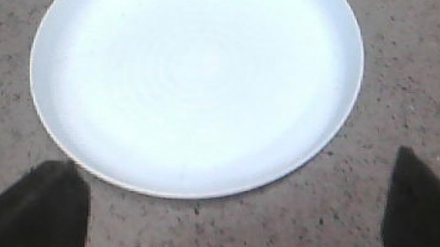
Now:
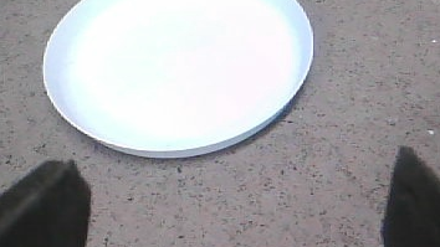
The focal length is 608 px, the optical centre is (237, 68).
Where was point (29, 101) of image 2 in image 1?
[13, 106]
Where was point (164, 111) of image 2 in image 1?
[178, 131]
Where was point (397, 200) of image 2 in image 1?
on the gripper
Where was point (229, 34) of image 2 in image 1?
[256, 28]
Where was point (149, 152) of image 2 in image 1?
[162, 193]
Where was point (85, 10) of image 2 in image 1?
out of view
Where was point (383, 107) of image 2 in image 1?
out of view
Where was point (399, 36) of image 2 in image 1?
out of view
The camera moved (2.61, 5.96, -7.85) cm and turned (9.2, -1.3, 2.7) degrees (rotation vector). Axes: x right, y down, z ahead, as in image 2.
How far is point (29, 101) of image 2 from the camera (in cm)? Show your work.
In image 1: (13, 106)
Lens distortion: small
Corrected for the turn = (13, 106) rotated by (-9.2, 1.3, -2.7) degrees = (28, 216)
Parallax in y = 216 - 101 = 115 px
Pixels from centre = 216 - 68 = 148 px
Depth = (focal length * move down - pixels from centre * move ahead) / parallax = (608 * 5.96 - 148 * (-7.85)) / 115 = (3623.68 - (-1161.8)) / 115 = 4785.48 / 115 = 41.6 cm
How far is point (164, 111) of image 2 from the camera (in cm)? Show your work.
In image 1: (178, 131)
Lens distortion: small
Corrected for the turn = (178, 131) rotated by (-9.2, 1.3, -2.7) degrees = (196, 234)
Parallax in y = 234 - 111 = 123 px
Pixels from centre = 234 - 68 = 166 px
Depth = (focal length * move down - pixels from centre * move ahead) / parallax = (608 * 5.96 - 166 * (-7.85)) / 123 = (3623.68 - (-1303.1)) / 123 = 4926.78 / 123 = 40.1 cm
